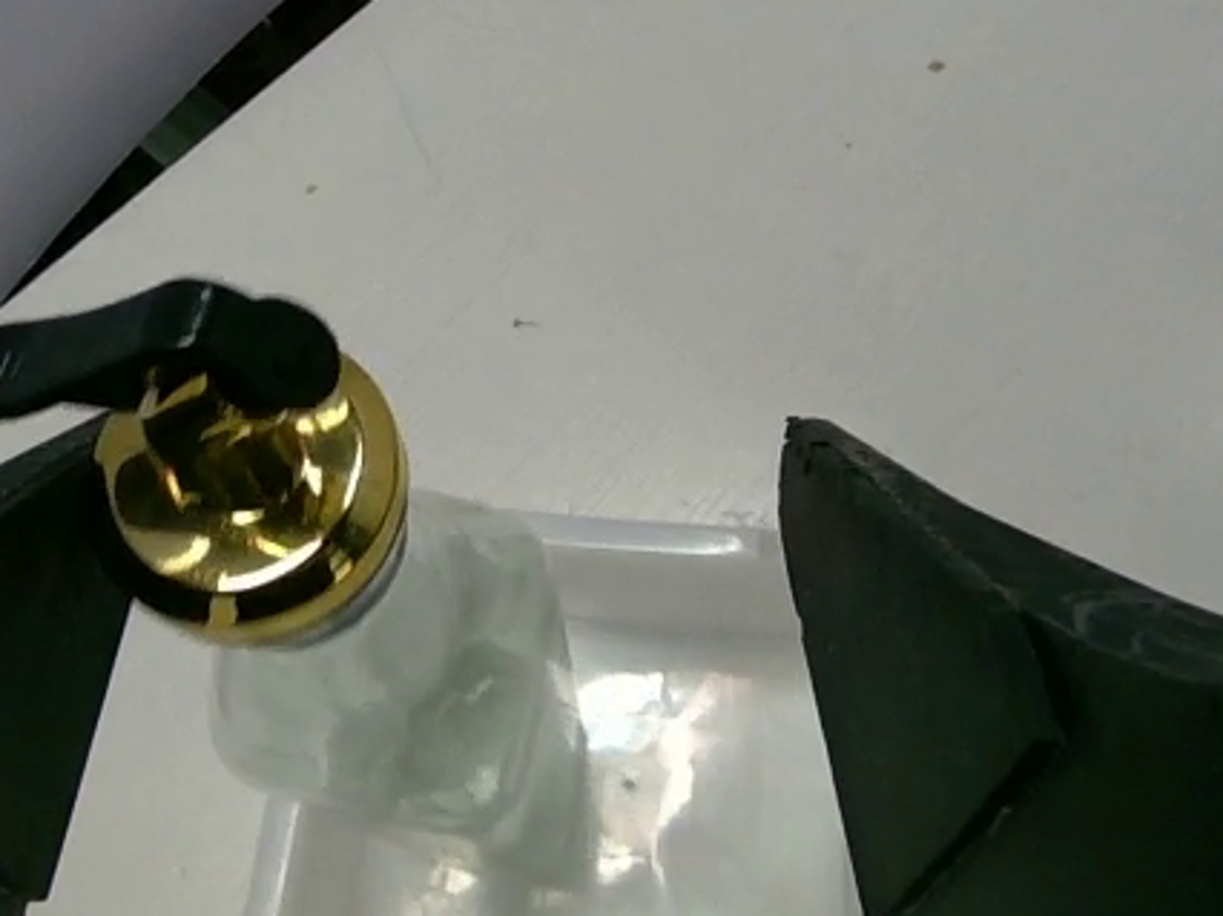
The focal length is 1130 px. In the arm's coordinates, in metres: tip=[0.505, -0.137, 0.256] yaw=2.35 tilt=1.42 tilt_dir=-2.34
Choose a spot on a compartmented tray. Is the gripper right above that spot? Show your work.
Compartmented tray: pixel (704, 880)
Going straight down, the gripper lands at: (576, 750)
Offset right in the picture ≈ 0.036 m
Offset up in the picture ≈ -0.034 m
Picture right, in the arm's axes = (cos(yaw), sin(yaw)) = (cos(2.35), sin(2.35)) = (-0.703, 0.711)
Picture up, in the arm's axes = (-sin(yaw), cos(yaw)) = (-0.711, -0.703)
Move = offset right × picture right + offset up × picture up = 0.036 × (-0.703, 0.711) + (-0.034) × (-0.711, -0.703) = (-0.001, 0.049) m
New position = tip + move = (0.505, -0.137) + (-0.001, 0.049) = (0.504, -0.088) m
Distance to move = √((-0.001)² + 0.049²) = 0.049 m
Lined up (within 0.02 m)? 0.049 ≥ 0.02, so no
